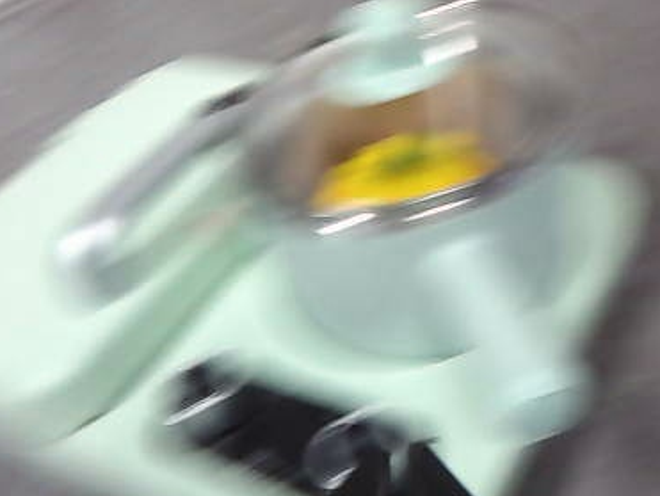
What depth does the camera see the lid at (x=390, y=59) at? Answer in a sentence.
The scene depth at the lid at (x=390, y=59) is 33.9 centimeters.
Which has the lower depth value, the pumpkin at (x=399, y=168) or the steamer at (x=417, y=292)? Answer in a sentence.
Of the pumpkin at (x=399, y=168) and the steamer at (x=417, y=292), the lower depth value goes to the steamer.
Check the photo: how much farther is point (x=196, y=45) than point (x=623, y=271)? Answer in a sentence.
In this image, point (x=196, y=45) is behind point (x=623, y=271) by roughly 35.3 centimeters.
